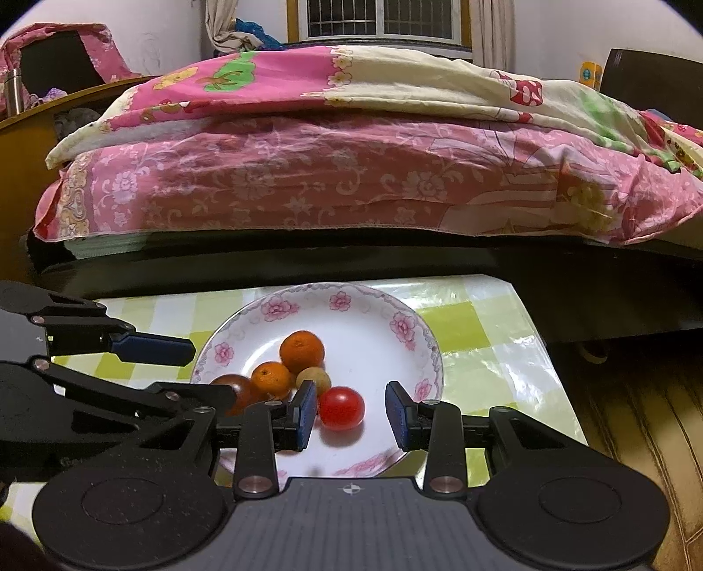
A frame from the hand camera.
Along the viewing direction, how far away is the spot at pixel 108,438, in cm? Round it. From where the picture was taken, the spot at pixel 108,438 is about 8 centimetres away.
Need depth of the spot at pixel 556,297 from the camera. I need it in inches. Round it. The depth of the spot at pixel 556,297 is 14 inches.
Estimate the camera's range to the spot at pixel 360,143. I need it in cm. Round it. The z-distance from the camera to the spot at pixel 360,143 is 27 centimetres.
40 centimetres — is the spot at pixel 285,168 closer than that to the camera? yes
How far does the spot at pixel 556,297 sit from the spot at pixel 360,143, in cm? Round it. The real-world distance between the spot at pixel 360,143 and the spot at pixel 556,297 is approximately 29 centimetres.
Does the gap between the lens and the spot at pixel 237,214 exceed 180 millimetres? yes
